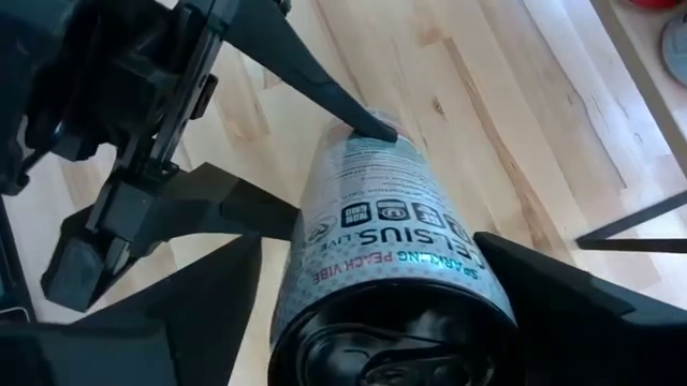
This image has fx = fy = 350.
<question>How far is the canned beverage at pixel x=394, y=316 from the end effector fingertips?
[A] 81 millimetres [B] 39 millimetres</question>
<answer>B</answer>
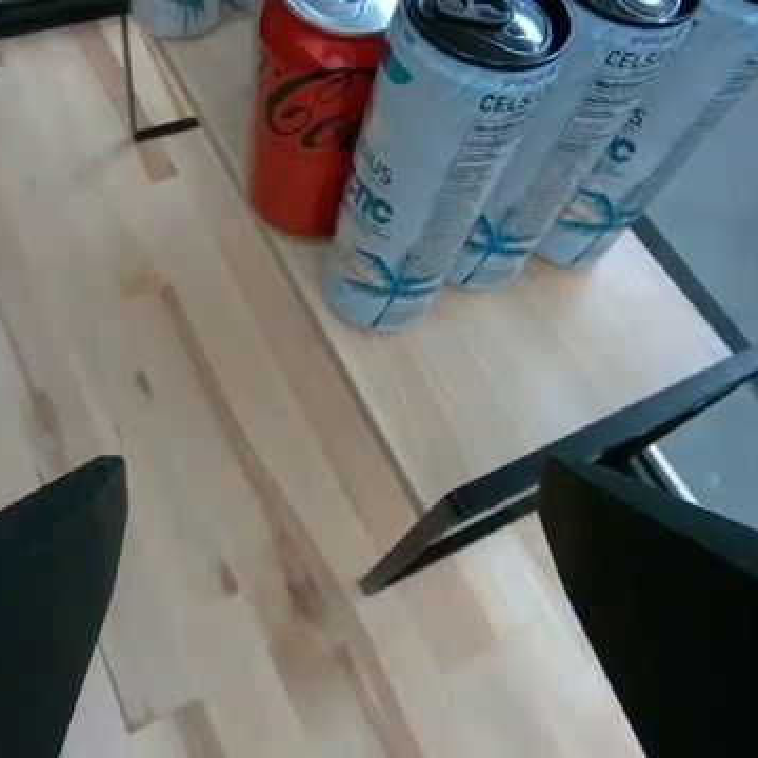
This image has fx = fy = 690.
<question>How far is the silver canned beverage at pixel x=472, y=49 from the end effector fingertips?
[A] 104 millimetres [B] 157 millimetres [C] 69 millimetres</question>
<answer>B</answer>
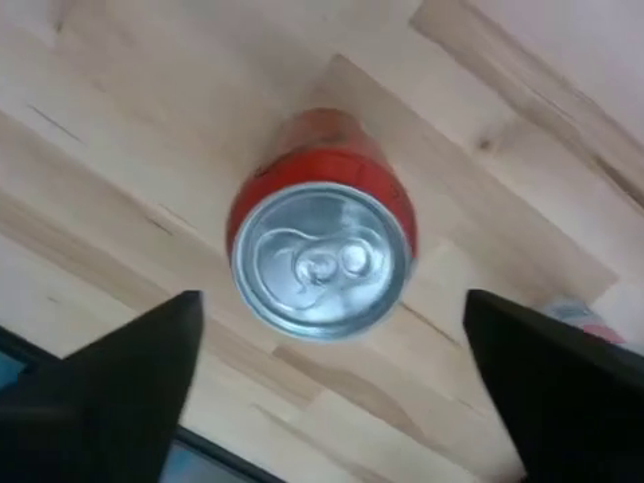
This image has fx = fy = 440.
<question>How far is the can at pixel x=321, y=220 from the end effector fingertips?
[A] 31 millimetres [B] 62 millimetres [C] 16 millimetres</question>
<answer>A</answer>
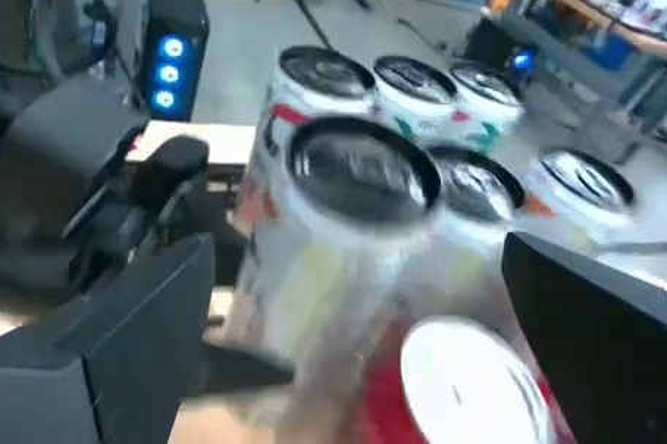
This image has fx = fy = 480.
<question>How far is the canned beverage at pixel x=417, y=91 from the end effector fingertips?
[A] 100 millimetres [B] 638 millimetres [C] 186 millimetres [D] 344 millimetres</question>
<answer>C</answer>
